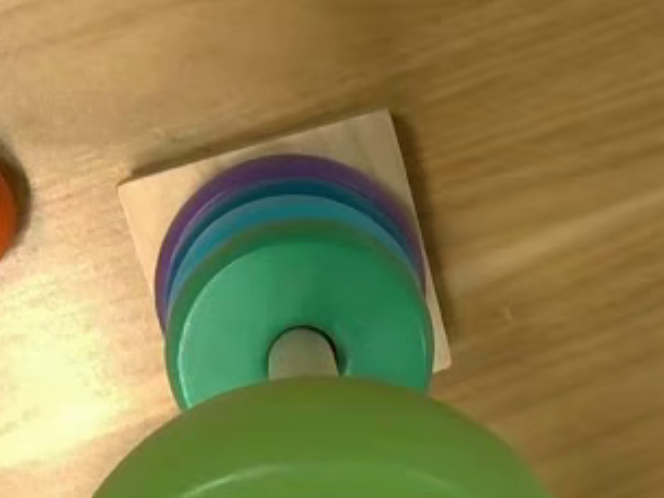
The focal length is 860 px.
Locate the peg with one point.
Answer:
(302, 352)

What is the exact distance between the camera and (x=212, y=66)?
0.866ft

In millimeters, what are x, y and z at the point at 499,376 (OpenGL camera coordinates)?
(57, -44, -293)

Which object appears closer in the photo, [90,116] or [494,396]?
[90,116]

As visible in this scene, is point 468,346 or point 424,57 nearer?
point 424,57

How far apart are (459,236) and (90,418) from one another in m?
0.137

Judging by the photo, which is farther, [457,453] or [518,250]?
[518,250]

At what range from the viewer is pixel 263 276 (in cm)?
18.3

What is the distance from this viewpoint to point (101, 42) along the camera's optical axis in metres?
0.260

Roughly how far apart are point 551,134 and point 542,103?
10mm

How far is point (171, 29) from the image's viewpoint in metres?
0.261

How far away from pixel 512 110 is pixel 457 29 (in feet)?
0.101

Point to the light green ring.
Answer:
(324, 453)

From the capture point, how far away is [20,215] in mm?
268

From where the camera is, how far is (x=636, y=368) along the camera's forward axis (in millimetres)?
297

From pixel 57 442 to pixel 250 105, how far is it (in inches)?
5.10

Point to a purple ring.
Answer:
[173,243]

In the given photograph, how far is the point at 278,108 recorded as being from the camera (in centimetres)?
26.8

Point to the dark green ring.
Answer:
[302, 274]

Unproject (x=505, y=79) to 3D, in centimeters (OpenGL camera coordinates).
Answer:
(5.5, 5.3, -27.3)

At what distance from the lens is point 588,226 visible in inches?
11.22
